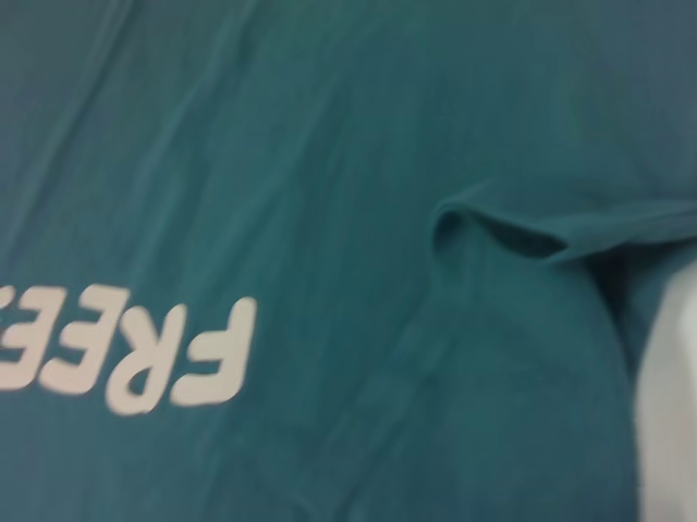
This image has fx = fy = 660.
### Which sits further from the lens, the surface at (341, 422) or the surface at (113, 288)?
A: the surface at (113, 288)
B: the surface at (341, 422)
A

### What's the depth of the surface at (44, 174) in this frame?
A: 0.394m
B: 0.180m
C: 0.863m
A

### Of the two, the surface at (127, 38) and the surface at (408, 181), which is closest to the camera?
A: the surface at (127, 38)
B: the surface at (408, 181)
B

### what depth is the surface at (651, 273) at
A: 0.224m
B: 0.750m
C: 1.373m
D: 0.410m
A

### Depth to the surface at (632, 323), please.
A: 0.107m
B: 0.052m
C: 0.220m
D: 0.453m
C

